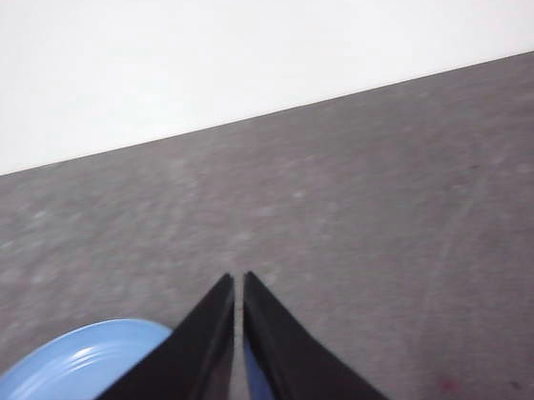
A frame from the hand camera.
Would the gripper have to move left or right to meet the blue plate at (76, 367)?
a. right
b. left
b
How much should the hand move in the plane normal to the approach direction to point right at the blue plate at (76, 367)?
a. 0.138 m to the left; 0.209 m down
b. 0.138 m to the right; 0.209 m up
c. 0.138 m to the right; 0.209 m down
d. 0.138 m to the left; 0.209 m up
a
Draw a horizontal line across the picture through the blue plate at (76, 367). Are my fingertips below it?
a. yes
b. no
b
